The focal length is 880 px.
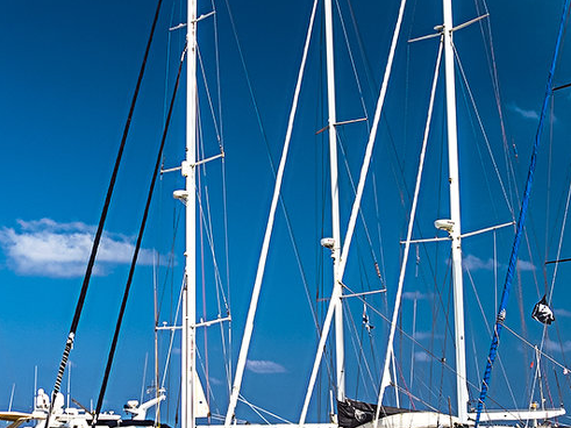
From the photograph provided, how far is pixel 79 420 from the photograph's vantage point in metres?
38.9

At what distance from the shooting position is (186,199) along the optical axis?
33454 mm

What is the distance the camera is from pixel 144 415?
42806 millimetres

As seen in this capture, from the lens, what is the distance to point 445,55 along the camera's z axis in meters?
31.8

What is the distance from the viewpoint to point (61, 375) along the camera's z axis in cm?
2845

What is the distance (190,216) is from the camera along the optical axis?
110 feet

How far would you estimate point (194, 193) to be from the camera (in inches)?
1324
